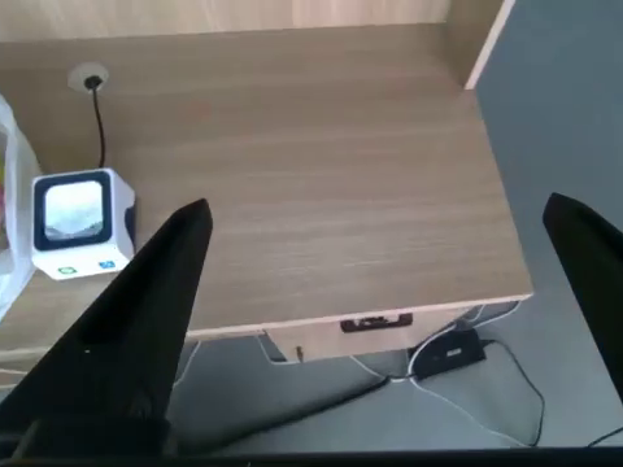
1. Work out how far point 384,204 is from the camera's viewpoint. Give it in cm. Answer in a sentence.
Along the camera's viewing axis, point 384,204 is 57.9 cm out.
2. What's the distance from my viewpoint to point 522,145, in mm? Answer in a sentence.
Relative to the camera, point 522,145 sits at a depth of 1380 mm.
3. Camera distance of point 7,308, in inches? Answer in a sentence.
The camera sees point 7,308 at a depth of 20.6 in.
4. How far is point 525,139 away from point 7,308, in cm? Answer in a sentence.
The distance from point 525,139 to point 7,308 is 144.8 cm.
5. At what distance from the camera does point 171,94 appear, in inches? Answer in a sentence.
Relative to the camera, point 171,94 sits at a depth of 25.2 in.
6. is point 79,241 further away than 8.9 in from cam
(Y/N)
Y
